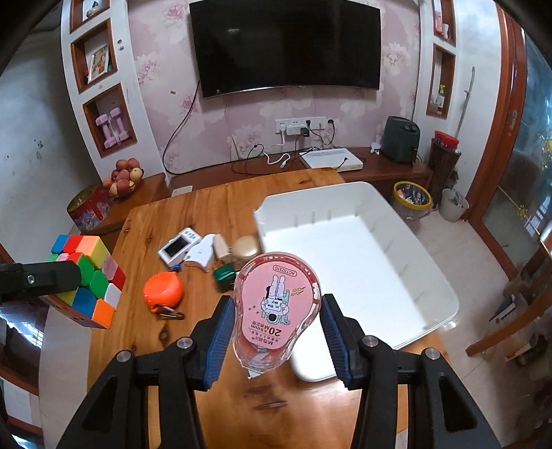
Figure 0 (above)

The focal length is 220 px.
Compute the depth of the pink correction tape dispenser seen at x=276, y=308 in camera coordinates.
Close to 10.8 cm.
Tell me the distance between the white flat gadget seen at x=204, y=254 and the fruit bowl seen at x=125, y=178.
It comes to 92.3 cm.
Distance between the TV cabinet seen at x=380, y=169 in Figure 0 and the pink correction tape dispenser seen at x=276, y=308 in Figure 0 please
Just about 135.0 cm.
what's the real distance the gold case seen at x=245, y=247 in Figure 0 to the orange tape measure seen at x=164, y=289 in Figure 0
Estimated: 15.9 cm.
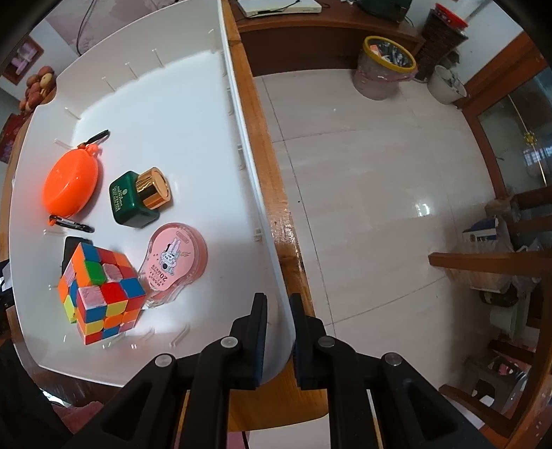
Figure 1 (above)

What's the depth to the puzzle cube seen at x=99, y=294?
Approximately 10.1 cm.
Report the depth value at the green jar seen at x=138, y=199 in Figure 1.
Approximately 13.7 cm.
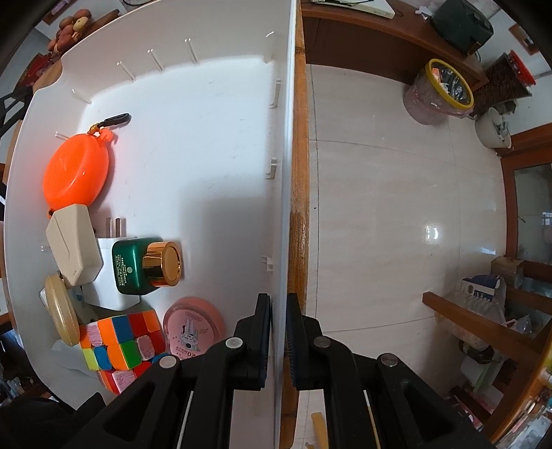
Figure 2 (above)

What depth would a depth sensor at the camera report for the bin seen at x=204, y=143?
Approximately 15.5 cm.
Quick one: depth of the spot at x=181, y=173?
It's roughly 15.4 cm from the lens.
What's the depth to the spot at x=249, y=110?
Estimated at 15.5 cm.
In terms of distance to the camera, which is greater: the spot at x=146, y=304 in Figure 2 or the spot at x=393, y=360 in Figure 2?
Looks like the spot at x=146, y=304 in Figure 2.
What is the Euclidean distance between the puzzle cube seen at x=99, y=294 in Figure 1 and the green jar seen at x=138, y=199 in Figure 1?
Somewhere around 7.3 cm.
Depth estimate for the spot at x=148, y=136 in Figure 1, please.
Roughly 18.1 cm from the viewpoint.
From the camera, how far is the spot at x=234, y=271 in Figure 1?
16.5 cm, roughly.
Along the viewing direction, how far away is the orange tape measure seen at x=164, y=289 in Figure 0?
I'd say 31.7 cm.
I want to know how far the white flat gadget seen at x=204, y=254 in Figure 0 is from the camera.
Depth: 40.2 cm.
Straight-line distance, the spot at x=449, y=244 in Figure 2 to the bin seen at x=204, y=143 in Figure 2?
Estimated: 112.0 cm.
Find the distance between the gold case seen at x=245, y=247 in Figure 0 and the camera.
Looks like 37.2 cm.
